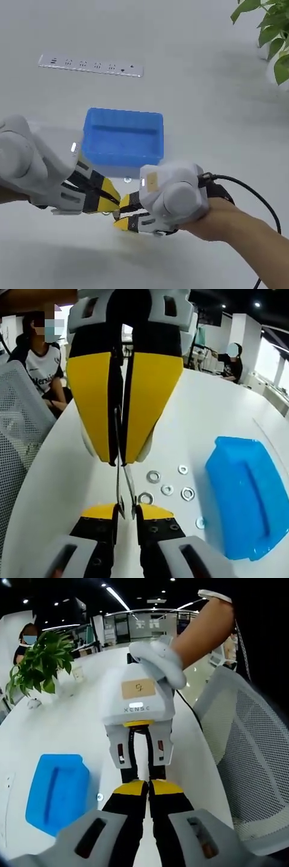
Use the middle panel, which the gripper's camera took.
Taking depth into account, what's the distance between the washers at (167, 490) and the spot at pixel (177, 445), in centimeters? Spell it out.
nine centimetres
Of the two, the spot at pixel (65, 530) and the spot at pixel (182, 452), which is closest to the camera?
the spot at pixel (65, 530)
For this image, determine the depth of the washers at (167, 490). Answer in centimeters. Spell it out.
sixteen centimetres
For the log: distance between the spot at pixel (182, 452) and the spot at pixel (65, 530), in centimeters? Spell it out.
twenty centimetres
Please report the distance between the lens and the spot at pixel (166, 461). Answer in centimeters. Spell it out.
twenty centimetres
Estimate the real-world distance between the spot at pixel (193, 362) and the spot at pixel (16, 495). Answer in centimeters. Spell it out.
two hundred sixty-one centimetres
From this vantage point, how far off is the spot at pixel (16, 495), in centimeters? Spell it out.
fourteen centimetres
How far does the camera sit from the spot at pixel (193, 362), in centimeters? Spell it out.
two hundred ten centimetres
